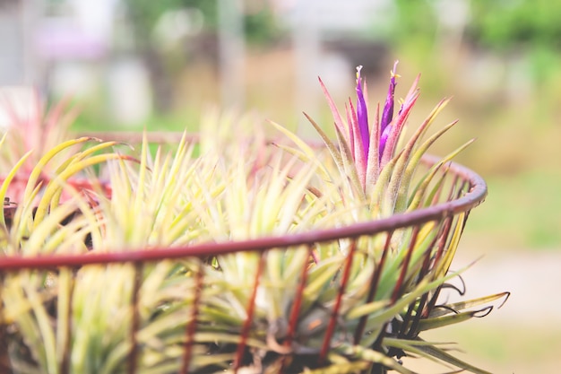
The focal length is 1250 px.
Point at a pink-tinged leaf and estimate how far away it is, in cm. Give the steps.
Position in the image: (406, 161)
Endpoints: (394, 211), (442, 100)
Span in the image = √((442 - 394)² + (211 - 100)²) = 121 px
Real span ≈ 6.0 cm
Depth = focal length × real span / span in the image = 1250 × 6.0 / 121 = 62.0 cm
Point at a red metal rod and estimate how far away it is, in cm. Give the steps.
Position in the image: (337, 304)
Endpoints: (320, 364), (356, 238)
Span in the image = √((356 - 320)² + (364 - 238)²) = 131 px
Real span ≈ 5.7 cm
Depth = focal length × real span / span in the image = 1250 × 5.7 / 131 = 54.4 cm
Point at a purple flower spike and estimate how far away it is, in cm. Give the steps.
Position in the image: (387, 111)
Endpoints: (380, 156), (396, 61)
Span in the image = √((396 - 380)² + (156 - 61)²) = 96 px
Real span ≈ 4.9 cm
Depth = focal length × real span / span in the image = 1250 × 4.9 / 96 = 63.8 cm
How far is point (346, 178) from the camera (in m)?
0.621
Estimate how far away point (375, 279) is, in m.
0.556
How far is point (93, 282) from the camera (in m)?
0.531
